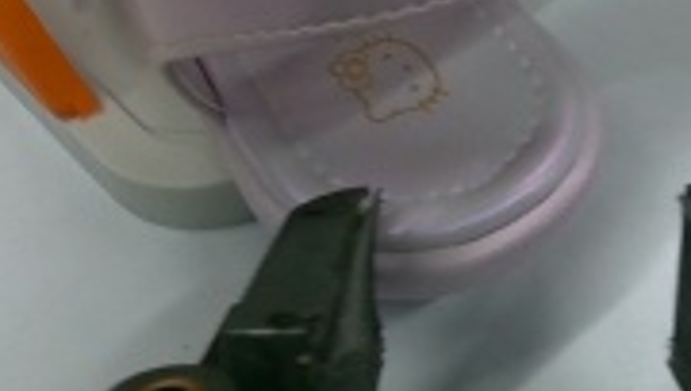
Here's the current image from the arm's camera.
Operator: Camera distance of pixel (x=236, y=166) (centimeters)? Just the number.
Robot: 12.6
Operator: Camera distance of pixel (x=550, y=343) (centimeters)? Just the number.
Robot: 13.1
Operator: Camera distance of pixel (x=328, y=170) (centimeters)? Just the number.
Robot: 11.1
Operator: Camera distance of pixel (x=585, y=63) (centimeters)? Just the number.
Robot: 16.3
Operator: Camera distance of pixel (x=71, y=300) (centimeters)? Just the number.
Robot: 14.5
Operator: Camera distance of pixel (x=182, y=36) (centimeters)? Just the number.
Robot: 10.5
